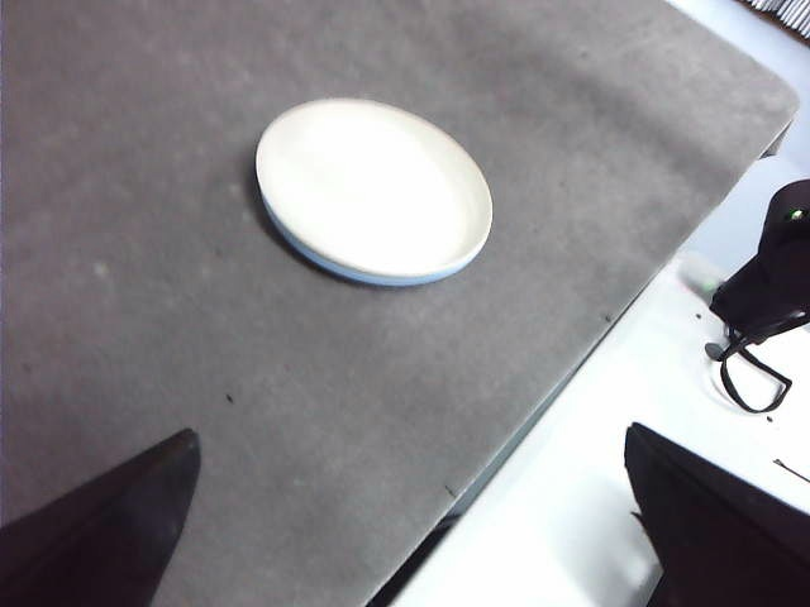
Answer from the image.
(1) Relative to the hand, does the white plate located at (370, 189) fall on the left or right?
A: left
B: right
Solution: A
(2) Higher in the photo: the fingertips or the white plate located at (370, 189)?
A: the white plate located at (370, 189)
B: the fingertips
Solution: A
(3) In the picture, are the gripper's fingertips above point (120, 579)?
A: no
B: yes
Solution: B
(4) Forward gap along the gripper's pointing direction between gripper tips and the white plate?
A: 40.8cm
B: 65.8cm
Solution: A
